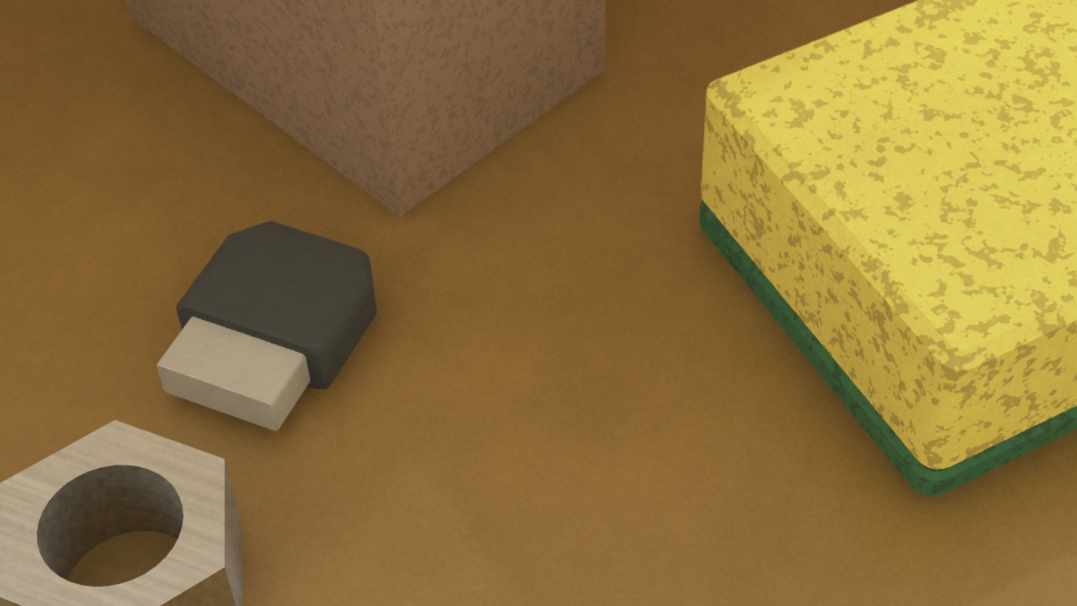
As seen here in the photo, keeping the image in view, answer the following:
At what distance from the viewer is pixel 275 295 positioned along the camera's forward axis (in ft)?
0.968

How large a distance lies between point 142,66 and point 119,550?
0.109 metres

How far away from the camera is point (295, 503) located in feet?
0.926

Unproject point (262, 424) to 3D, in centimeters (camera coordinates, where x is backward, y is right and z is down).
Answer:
(-28.9, -4.3, 1.9)

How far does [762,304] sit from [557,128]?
0.055m

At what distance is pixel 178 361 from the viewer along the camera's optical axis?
0.289 metres

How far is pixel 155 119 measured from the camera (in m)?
0.339

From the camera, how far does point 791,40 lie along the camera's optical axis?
1.142 feet

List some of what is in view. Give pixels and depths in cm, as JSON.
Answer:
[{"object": "plug", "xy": [268, 322], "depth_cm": 29.1}]

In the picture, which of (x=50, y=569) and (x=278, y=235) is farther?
(x=278, y=235)

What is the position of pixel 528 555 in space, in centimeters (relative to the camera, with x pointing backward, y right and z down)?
(-27.5, -0.1, 3.7)

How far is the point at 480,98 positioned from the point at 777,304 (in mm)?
63

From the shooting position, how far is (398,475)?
285 millimetres

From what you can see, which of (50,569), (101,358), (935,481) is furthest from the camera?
(101,358)

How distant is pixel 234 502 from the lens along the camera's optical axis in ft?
0.897

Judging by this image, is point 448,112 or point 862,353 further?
point 448,112

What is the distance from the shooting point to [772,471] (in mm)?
284
